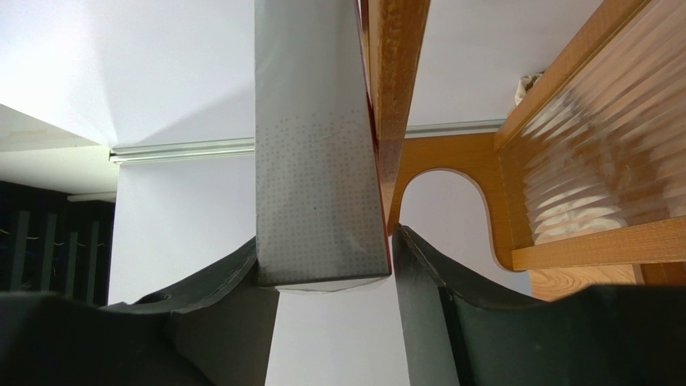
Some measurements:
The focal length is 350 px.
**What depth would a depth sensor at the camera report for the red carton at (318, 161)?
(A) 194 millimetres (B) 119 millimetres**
(B)

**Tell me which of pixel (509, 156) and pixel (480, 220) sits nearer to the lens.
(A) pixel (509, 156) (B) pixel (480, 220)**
(A)

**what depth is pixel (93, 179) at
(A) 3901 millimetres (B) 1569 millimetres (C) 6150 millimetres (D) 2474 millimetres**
(B)

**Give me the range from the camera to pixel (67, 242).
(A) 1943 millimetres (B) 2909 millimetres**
(A)

